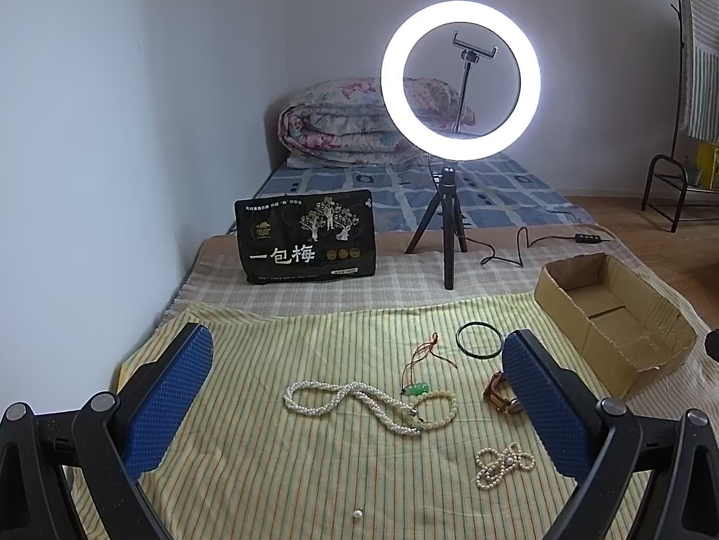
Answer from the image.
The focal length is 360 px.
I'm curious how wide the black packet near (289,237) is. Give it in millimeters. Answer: The black packet near (289,237): about 148mm.
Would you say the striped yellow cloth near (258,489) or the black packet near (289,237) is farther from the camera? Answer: The black packet, by depth.
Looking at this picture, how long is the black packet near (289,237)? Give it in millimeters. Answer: around 236mm
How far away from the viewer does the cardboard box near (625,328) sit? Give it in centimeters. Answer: 42.2cm, roughly.
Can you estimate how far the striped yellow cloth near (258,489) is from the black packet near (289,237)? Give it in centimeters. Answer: My estimate is 40.5cm.
